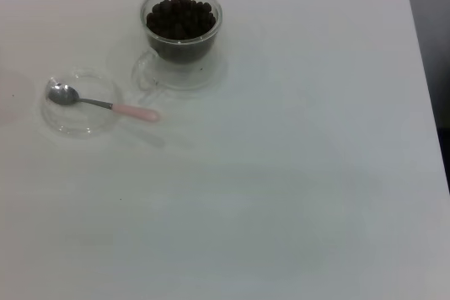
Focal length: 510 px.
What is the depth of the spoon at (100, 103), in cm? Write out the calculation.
Real span ≈ 12.7 cm
Edges: (48, 91), (159, 118)
Apparent span = √((159 - 48)² + (118 - 91)²) = 114 px
Depth = focal length × real span / apparent span = 510 × 12.7 / 114 = 56.8 cm
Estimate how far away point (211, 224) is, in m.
0.509
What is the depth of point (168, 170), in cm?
53.8
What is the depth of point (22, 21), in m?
0.632
